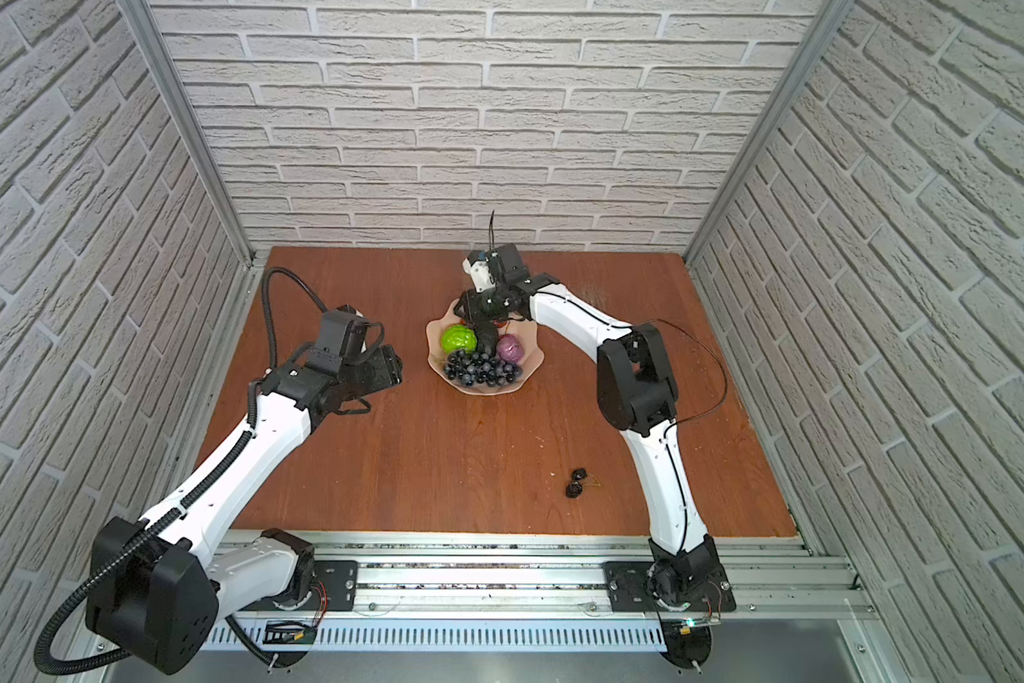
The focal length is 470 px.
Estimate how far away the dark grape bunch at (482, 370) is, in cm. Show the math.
Endpoints: (443, 365), (520, 376)
Actual size ≈ 16.2 cm
Size in pixels = √((520 − 443)² + (376 − 365)²) = 78 px
Distance from the camera = focal length × actual size ÷ size in pixels = 470 × 16.2 ÷ 78 = 97.6 cm
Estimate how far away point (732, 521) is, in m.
0.83
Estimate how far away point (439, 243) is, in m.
1.26
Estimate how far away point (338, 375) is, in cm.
61.2
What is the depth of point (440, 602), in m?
0.74
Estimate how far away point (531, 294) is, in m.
0.77
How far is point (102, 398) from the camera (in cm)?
74.2
